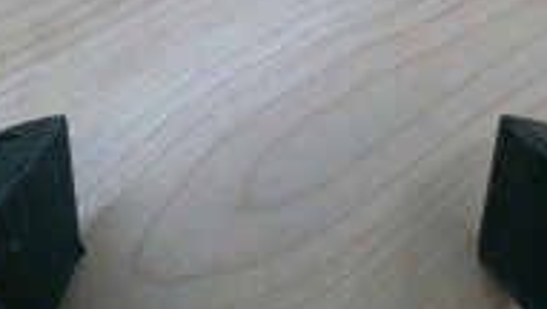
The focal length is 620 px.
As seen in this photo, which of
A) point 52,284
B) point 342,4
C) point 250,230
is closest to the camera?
point 52,284

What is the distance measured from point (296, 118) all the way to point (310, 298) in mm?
34

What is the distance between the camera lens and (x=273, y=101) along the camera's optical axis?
0.12 metres

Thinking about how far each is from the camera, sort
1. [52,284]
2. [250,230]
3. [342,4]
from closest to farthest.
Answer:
[52,284] < [250,230] < [342,4]

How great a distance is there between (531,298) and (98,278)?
0.07 metres

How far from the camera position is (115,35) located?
12.2 cm

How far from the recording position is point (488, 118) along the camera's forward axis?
118mm

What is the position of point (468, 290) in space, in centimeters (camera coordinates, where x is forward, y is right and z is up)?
(10.3, 3.2, -2.2)

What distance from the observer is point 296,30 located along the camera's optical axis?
0.409ft

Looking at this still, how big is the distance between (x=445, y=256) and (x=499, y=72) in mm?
40

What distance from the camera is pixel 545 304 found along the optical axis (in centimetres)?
8.2

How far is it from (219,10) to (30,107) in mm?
41

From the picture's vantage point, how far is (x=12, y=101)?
114 mm

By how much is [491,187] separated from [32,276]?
67 mm

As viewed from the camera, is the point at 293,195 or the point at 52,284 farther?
the point at 293,195

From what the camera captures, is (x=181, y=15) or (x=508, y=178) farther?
(x=181, y=15)

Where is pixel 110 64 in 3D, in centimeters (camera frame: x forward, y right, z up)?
(11.9, -3.1, 1.7)

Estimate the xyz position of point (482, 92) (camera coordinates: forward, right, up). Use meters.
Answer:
(0.121, 0.040, 0.012)

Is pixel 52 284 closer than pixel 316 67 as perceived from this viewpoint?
Yes

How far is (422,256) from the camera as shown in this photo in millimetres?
105

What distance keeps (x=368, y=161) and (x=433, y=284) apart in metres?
0.02

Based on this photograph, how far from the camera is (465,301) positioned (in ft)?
0.33

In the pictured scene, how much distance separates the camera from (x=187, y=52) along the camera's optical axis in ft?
0.40
